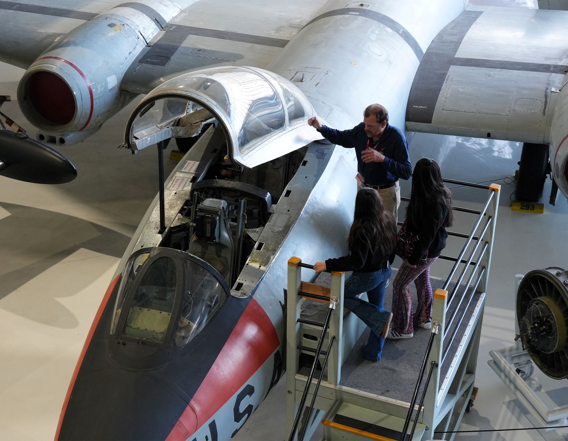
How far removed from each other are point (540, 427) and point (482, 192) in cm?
555

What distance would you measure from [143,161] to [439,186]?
8117 mm

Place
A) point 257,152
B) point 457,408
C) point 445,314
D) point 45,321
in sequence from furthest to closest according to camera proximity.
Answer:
point 45,321 > point 457,408 > point 257,152 > point 445,314

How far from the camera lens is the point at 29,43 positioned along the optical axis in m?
9.64

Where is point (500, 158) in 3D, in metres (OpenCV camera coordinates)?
(4.12, -1.17, 11.42)

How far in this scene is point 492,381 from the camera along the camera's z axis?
6.67 meters

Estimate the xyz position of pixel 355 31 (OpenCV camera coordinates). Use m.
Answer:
(0.95, -2.53, 8.03)

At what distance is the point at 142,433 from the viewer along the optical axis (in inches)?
144

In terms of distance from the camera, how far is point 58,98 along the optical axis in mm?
8477

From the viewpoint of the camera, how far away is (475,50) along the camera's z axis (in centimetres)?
898

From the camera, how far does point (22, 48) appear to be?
379 inches

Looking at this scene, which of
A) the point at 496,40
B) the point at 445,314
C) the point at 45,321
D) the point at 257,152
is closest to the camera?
the point at 445,314

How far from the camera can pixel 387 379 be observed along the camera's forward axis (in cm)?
453

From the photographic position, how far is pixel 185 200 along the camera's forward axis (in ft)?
18.7

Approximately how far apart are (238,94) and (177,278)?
64.8 inches

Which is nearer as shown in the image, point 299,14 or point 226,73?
point 226,73

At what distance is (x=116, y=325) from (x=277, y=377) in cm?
140

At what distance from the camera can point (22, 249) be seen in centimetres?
890

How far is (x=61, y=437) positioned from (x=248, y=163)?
231 centimetres

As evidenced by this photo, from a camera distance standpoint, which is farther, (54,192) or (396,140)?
(54,192)

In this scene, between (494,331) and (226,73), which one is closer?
(226,73)

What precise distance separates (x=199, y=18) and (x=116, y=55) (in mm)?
1977

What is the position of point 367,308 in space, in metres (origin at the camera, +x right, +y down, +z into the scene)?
(0.63, 0.67, 4.57)
